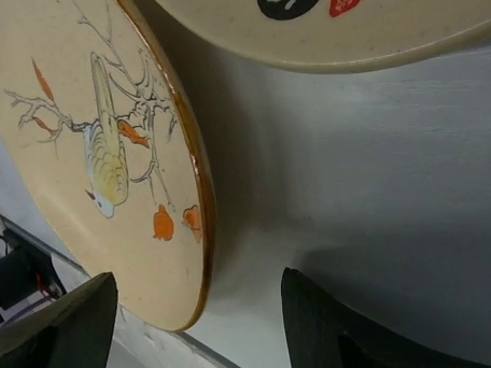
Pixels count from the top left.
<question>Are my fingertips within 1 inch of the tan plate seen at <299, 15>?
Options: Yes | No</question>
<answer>No</answer>
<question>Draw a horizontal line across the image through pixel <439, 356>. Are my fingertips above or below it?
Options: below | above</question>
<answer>above</answer>
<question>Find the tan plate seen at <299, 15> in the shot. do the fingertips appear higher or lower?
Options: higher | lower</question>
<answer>lower</answer>
